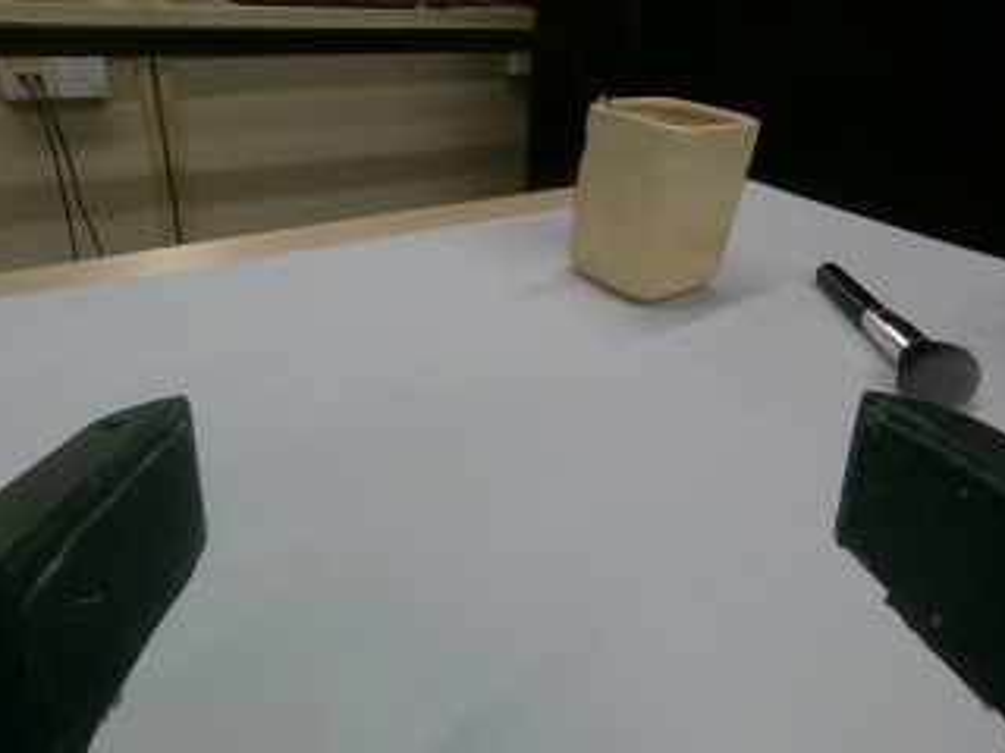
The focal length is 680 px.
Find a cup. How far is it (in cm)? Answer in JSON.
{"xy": [657, 196], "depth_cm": 39.0}
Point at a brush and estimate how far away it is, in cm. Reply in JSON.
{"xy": [896, 334], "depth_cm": 38.2}
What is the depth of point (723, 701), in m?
0.199
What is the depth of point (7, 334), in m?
0.351
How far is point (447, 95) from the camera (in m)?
1.763
